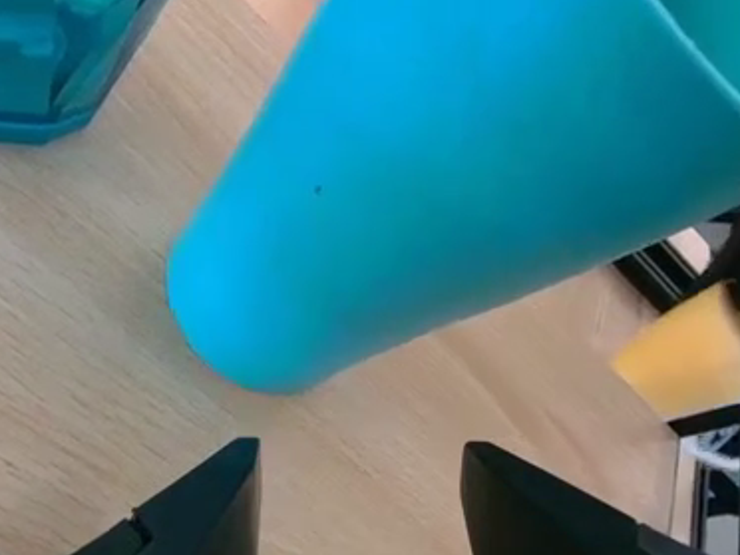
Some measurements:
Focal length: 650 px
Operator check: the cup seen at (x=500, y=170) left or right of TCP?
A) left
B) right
B
